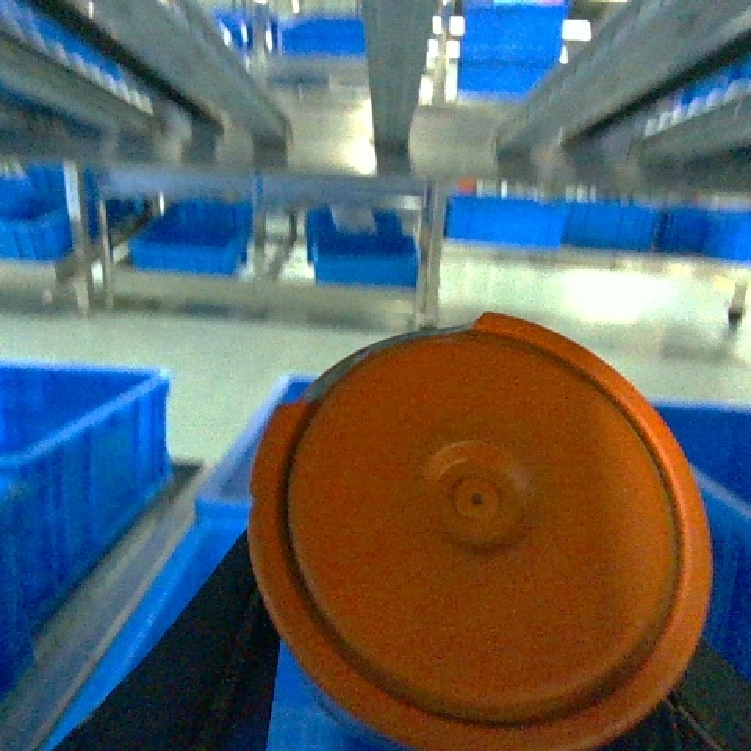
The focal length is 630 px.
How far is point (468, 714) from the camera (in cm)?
6.1
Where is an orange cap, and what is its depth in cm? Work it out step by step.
Position in the image: (537, 634)
Edges: (268, 607), (694, 488)
Size in pixels = sqrt((694 - 268)^2 + (607 - 488)^2) = 442 px
Actual size ≈ 4.6 cm
Distance from the camera = focal length * actual size / size in pixels = 630 * 4.6 / 442 = 6.6 cm
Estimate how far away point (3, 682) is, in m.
0.50
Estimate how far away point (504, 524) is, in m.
0.07
